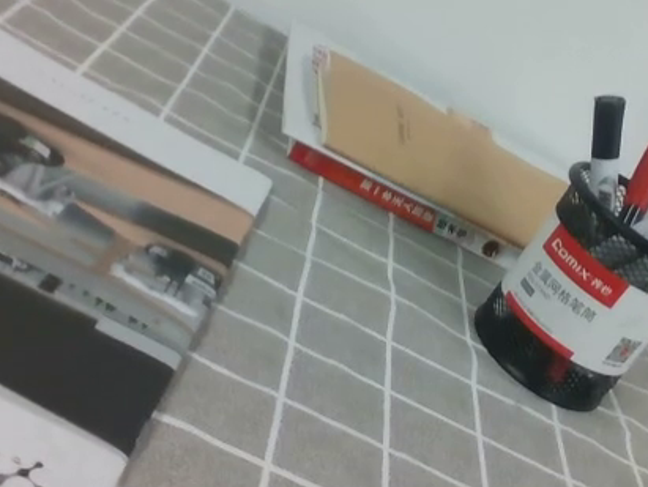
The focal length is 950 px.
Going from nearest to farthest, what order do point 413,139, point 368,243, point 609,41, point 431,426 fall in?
point 431,426, point 368,243, point 413,139, point 609,41

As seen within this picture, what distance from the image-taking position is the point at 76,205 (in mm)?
410

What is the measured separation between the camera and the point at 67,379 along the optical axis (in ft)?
1.070

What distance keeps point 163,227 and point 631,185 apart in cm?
24.8

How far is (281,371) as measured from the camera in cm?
39.2

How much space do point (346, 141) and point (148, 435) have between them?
0.887ft

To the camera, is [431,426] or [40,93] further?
[40,93]

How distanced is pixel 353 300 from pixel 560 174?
0.353m

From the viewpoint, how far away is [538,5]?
2.369ft

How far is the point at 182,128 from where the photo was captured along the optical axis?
0.523 m

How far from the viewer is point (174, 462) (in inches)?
12.74

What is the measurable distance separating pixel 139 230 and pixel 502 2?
1.365ft

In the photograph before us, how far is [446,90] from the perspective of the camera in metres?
0.764

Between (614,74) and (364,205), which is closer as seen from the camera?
(364,205)

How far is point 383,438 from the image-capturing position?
0.390 metres

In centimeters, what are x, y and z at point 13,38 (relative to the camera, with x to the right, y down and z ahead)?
(-16.1, -10.7, 51.0)

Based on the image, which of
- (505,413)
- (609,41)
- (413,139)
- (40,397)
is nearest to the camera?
(40,397)

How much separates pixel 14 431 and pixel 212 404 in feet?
0.254

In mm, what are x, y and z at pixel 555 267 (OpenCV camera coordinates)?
(116, 12, 471)

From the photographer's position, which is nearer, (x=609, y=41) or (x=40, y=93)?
(x=40, y=93)

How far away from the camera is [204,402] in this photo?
355 mm

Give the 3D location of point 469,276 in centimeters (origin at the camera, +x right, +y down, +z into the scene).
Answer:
(8.5, 1.9, 55.5)

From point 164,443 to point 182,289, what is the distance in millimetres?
85
